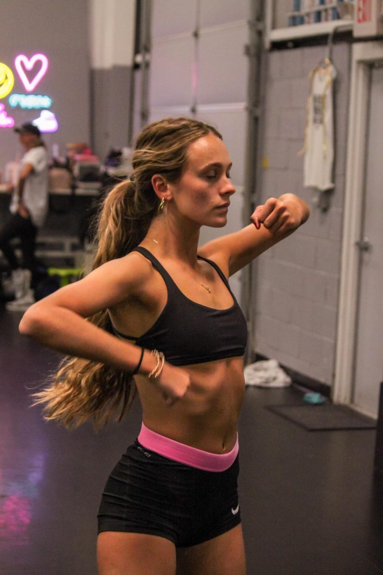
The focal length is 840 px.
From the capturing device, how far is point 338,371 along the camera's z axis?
222 inches

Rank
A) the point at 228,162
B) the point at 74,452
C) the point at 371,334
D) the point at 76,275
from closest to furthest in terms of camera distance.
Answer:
the point at 228,162
the point at 74,452
the point at 371,334
the point at 76,275

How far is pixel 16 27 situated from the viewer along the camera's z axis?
10.5 meters

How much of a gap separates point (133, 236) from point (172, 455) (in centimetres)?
53

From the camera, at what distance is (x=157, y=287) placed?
1857 mm

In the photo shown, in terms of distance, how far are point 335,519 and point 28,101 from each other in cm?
796

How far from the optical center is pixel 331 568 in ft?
11.0

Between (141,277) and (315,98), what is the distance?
414cm

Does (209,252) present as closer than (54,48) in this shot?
Yes

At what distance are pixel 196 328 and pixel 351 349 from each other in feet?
12.8

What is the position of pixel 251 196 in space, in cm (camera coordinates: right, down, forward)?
(46, -71, 654)

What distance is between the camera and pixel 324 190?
5.66 metres

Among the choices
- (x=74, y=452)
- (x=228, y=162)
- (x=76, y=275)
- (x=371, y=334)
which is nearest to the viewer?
(x=228, y=162)

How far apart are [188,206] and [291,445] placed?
3184mm

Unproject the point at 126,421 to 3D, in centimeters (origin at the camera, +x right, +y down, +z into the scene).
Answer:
(-40, 83, 519)

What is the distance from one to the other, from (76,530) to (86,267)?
71.4 inches

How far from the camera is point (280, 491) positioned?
13.6 ft

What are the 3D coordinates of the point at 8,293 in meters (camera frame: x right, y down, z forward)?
(-2.06, 0.07, 9.46)

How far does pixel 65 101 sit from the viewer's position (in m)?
10.7

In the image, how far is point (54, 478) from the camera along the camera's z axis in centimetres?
420

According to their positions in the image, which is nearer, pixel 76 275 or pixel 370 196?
pixel 370 196

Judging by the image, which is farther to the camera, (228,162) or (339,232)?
(339,232)

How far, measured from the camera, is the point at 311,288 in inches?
233
